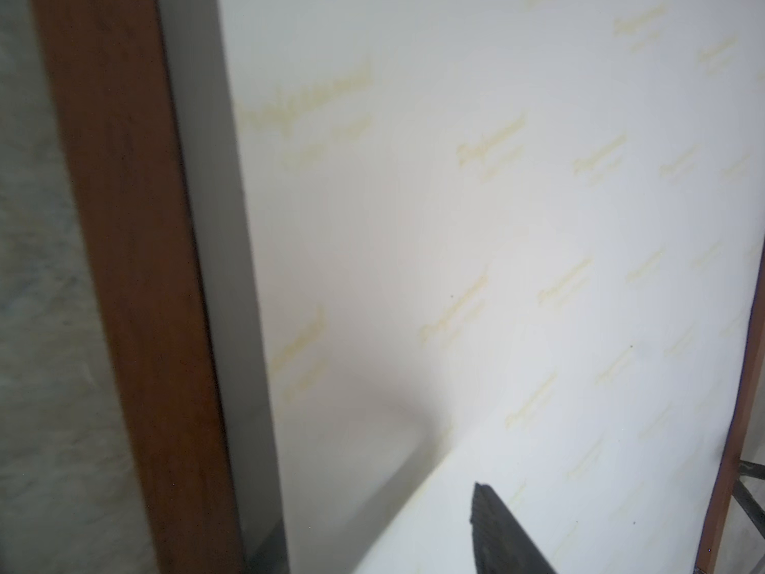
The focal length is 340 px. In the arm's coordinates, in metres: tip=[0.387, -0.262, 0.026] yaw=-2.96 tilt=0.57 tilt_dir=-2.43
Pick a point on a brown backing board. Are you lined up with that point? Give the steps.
Brown backing board: at (95, 17)
Where the gripper would land: (385, 490)
Offset right in the image ≈ -0.052 m
Offset up in the image ≈ 0.101 m
Image right, in the arm's axes = (cos(yaw), sin(yaw)) = (cos(-2.96), sin(-2.96)) = (-0.984, -0.181)
Image up, in the arm's axes = (-sin(yaw), cos(yaw)) = (0.181, -0.984)
Move = offset right × image right + offset up × image up = -0.052 × (-0.984, -0.181) + 0.101 × (0.181, -0.984) = (0.069, -0.090) m
Goal = tip + move = (0.387, -0.262) + (0.069, -0.090) = (0.456, -0.352) m
Distance to move = √(0.069² + (-0.090)²) = 0.113 m
Lined up (within 0.02 m)? 0.113 ≥ 0.02, so no
